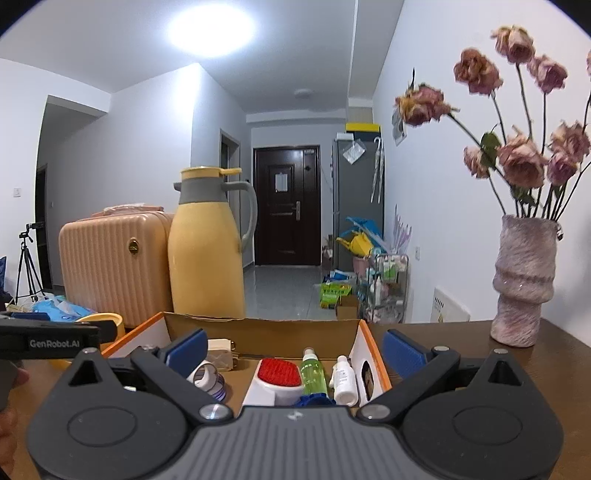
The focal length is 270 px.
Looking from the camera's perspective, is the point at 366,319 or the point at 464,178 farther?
the point at 366,319

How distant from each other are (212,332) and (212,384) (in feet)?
0.387

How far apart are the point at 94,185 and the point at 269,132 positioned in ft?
9.910

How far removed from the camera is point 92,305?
1.541ft

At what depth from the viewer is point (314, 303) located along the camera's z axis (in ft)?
10.032

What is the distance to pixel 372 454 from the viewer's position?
0.043 m

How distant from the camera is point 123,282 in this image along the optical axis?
0.452 m

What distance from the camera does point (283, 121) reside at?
4299 mm

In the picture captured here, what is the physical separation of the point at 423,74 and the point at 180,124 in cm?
234.4

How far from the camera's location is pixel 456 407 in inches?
2.04

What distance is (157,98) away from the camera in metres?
2.393

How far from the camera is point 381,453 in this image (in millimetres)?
42

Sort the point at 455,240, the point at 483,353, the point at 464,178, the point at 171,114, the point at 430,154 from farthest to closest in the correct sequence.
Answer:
the point at 171,114 → the point at 430,154 → the point at 455,240 → the point at 464,178 → the point at 483,353

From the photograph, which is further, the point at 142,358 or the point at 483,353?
the point at 483,353

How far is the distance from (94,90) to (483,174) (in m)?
3.867

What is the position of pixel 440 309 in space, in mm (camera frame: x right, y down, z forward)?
(724, 218, 1239)

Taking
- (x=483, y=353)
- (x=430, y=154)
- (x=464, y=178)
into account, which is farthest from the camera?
(x=430, y=154)

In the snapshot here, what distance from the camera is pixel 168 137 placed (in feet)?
8.089

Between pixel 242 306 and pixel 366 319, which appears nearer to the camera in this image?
pixel 242 306

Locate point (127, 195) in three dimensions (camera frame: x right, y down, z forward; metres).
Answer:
(-1.915, -0.813, 2.628)

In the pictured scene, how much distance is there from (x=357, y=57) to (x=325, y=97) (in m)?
1.494

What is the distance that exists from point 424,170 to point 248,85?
9.200 feet

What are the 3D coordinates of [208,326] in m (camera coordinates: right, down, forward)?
(-0.139, 0.096, 0.416)
